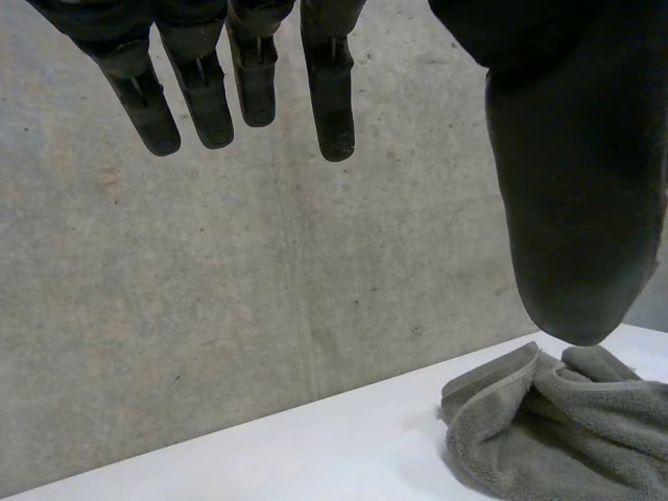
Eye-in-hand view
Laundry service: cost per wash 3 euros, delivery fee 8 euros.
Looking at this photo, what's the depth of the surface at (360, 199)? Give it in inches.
28.1 in, roughly.
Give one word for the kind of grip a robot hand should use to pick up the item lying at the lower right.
Pinch
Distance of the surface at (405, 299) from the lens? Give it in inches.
I'd estimate 29.7 in.
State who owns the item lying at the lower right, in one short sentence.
I can't tell from the photo who owns it.
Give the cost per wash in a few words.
3 euros
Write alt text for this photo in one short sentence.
A black robot hand hangs above a crumpled grey towel on a white table beside a concrete wall.
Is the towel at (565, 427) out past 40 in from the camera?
no
